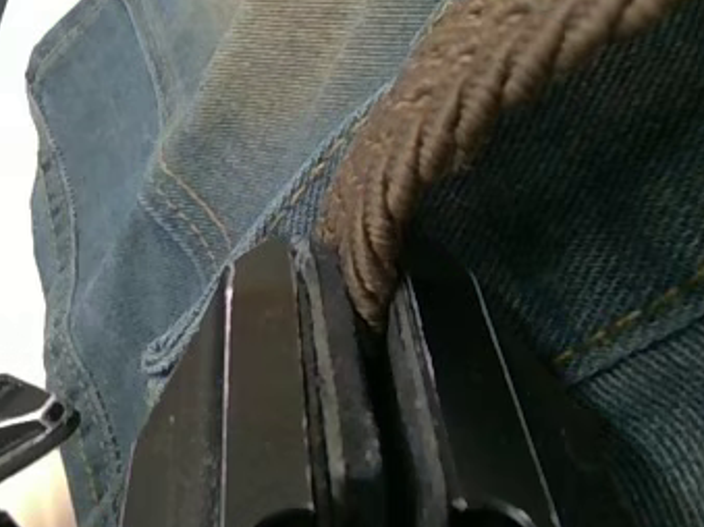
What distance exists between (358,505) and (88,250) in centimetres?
19.2

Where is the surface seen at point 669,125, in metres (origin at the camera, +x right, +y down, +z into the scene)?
(0.032, -0.014, 0.084)

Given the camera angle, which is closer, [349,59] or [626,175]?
[626,175]

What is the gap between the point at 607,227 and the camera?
0.291ft

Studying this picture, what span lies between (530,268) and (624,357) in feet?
0.04

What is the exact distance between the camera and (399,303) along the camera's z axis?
0.263 feet

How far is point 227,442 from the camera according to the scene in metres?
0.06

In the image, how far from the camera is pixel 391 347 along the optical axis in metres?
0.08

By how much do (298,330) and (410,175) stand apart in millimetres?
19

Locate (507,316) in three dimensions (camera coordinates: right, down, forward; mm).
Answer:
(15, 5, 80)

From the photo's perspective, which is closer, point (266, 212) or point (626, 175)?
point (626, 175)

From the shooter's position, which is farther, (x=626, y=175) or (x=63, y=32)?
(x=63, y=32)

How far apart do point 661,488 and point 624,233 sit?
0.084ft

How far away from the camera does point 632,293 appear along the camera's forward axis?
87mm

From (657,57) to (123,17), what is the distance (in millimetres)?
241

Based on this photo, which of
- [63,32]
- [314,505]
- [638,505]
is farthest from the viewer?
[63,32]

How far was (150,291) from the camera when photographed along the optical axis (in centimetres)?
17.7

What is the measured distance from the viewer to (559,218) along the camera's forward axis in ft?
0.30

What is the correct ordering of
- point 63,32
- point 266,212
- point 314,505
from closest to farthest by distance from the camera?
point 314,505 → point 266,212 → point 63,32

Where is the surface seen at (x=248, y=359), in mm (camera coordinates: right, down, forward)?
(-9, 8, 69)

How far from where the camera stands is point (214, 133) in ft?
0.57

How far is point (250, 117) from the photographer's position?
6.57 inches
